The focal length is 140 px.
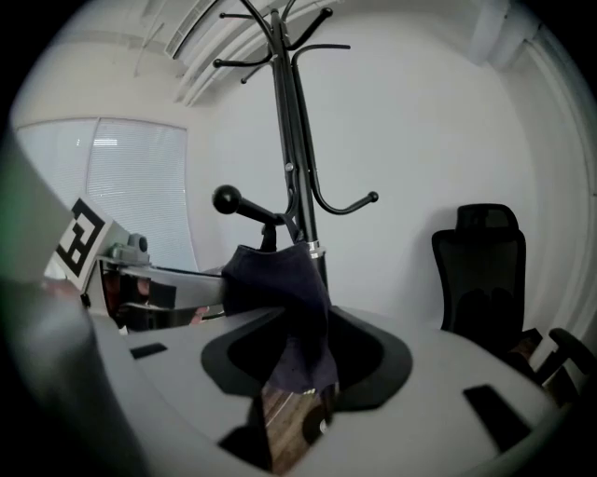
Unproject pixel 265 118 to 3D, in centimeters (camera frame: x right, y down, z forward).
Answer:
(-29.8, -98.3, 95.4)

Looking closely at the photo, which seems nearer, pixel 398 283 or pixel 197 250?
pixel 398 283

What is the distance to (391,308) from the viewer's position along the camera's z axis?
0.735 meters

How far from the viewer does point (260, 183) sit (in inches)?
42.34

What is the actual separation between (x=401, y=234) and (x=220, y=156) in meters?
1.774

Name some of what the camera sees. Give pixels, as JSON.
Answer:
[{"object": "cloth", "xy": [289, 299]}]

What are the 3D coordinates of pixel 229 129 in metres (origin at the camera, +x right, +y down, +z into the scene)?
(-0.769, -1.147, 1.188)

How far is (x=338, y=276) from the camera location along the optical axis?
34.66 inches

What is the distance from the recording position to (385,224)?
27.29 inches

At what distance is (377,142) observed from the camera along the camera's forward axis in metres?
0.626

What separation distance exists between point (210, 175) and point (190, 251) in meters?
0.900

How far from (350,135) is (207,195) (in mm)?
1572

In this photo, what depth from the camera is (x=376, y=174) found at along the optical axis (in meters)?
0.669

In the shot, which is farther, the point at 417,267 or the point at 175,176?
the point at 175,176

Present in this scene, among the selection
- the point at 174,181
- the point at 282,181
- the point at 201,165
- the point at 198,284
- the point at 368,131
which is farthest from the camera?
the point at 201,165

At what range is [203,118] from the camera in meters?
1.314

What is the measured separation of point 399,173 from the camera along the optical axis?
608mm

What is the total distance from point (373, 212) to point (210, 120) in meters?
2.187
